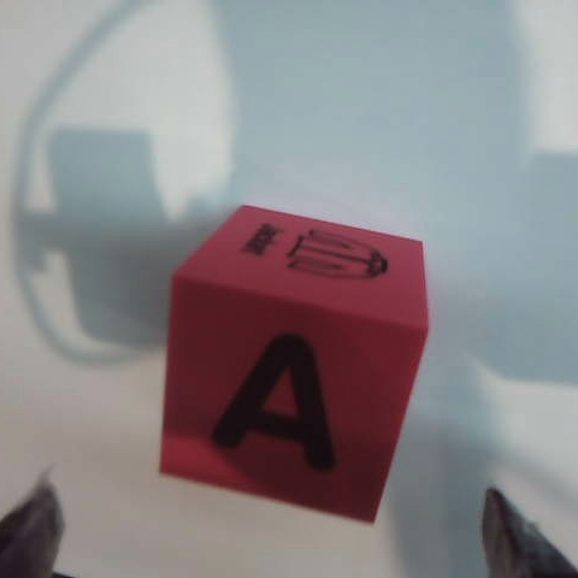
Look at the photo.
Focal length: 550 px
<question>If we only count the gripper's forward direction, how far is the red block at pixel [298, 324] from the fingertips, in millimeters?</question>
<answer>approximately 26 mm</answer>
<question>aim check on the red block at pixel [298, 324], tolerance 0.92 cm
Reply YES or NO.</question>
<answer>NO</answer>
